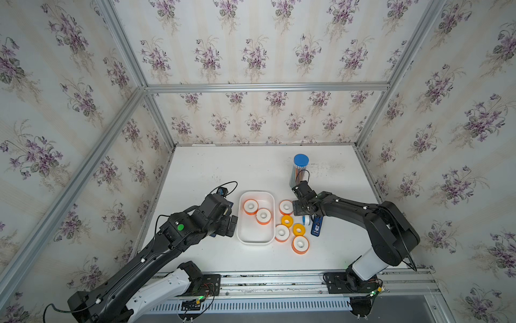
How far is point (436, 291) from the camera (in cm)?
75.4
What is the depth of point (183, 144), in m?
1.257
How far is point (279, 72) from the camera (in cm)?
94.4
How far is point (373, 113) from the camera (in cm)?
109.5
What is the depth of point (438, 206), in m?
0.765
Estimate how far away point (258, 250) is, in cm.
83.1
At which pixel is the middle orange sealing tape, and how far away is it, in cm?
(251, 206), 95.0 cm
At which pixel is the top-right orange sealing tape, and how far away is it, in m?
(263, 216), 0.926 m
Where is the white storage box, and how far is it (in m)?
(256, 217), 0.901 m
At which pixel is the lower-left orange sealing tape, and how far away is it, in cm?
(282, 233), 86.9 cm
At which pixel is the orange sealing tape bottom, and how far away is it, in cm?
(300, 244), 84.5 cm
